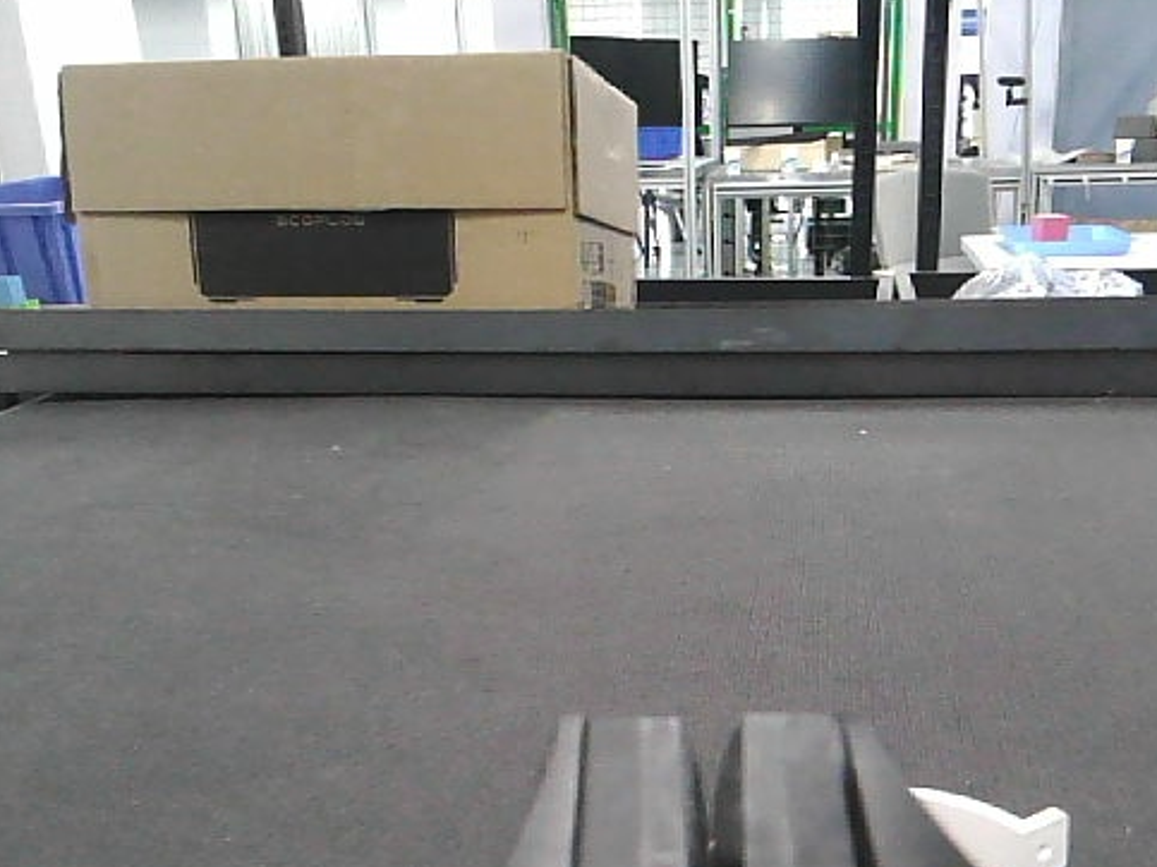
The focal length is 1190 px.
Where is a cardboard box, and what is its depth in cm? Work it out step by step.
Position in the image: (303, 183)
Edge pixels: (70, 180), (635, 180)
Size in pixels = 635 − 70 = 565 px
True size ≈ 50.4 cm
Distance from the camera = focal length × true size / size in pixels = 1190 × 50.4 / 565 = 106.2 cm
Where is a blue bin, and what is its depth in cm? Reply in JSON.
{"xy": [3, 231], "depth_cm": 166.9}
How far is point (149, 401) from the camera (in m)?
1.072
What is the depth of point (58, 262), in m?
1.672
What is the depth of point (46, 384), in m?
1.095
